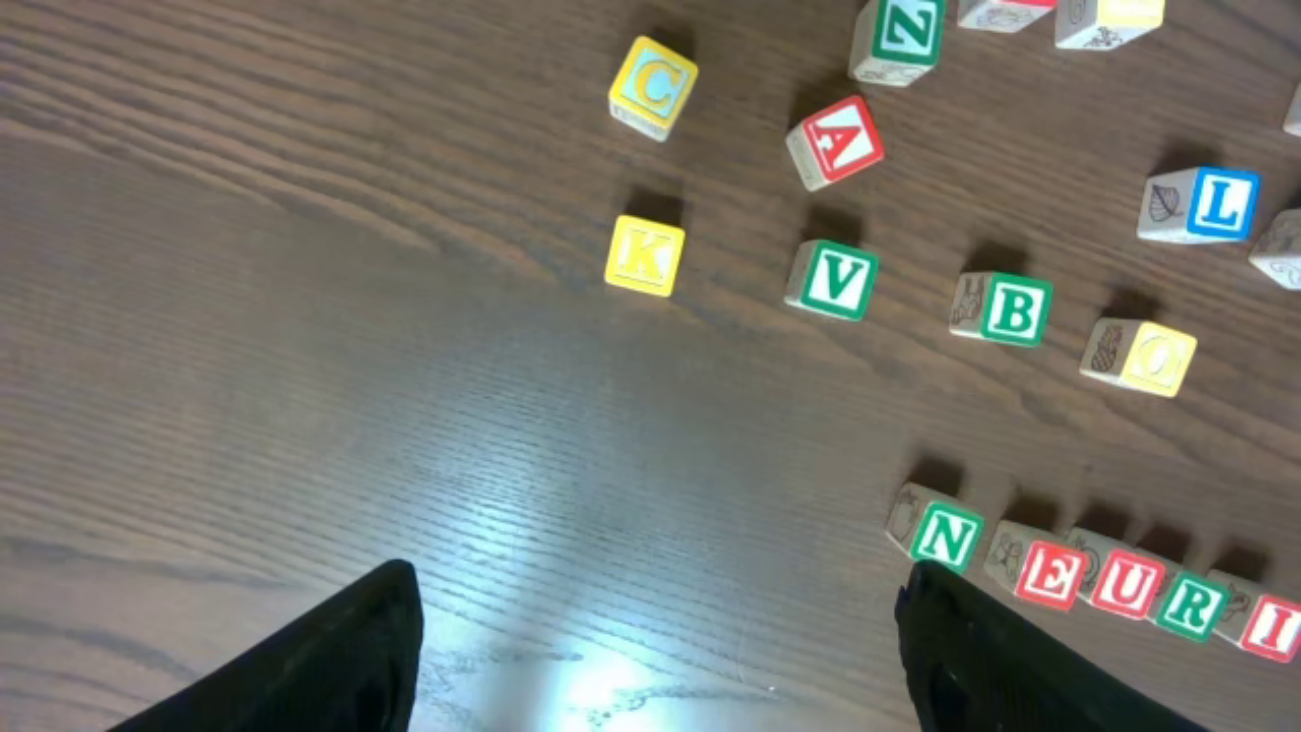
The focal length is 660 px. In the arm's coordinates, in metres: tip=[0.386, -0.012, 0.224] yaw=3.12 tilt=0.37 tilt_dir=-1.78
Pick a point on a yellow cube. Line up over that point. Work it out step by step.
Yellow cube: at (647, 242)
Going straight down, the gripper lands at: (620, 390)
Gap right in the image ≈ 0.012 m
Gap up in the image ≈ 0.068 m
Image right, in the arm's axes = (cos(yaw), sin(yaw)) = (cos(3.12), sin(3.12)) = (-1.000, 0.022)
Image up, in the arm's axes = (-sin(yaw), cos(yaw)) = (-0.022, -1.000)
Move = gap right × image right + gap up × image up = 0.012 × (-1.000, 0.022) + 0.068 × (-0.022, -1.000) = (-0.013, -0.068) m
Goal = tip + move = (0.386, -0.012) + (-0.013, -0.068) = (0.373, -0.080) m
Length of the move = √((-0.013)² + (-0.068)²) = 0.069 m
Already lined up (within 0.02 m)? 0.069 ≥ 0.02, so no
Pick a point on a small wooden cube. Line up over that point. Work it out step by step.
Small wooden cube: at (1141, 352)
Going straight down, the gripper lands at: (620, 390)
Gap right in the image ≈ 0.242 m
Gap up in the image ≈ 0.022 m
Image right, in the arm's axes = (cos(yaw), sin(yaw)) = (cos(3.12), sin(3.12)) = (-1.000, 0.022)
Image up, in the arm's axes = (-sin(yaw), cos(yaw)) = (-0.022, -1.000)
Move = gap right × image right + gap up × image up = 0.242 × (-1.000, 0.022) + 0.022 × (-0.022, -1.000) = (-0.242, -0.017) m
Goal = tip + move = (0.386, -0.012) + (-0.242, -0.017) = (0.144, -0.029) m
Length of the move = √((-0.242)² + (-0.017)²) = 0.243 m
Already lined up (within 0.02 m)? 0.243 ≥ 0.02, so no
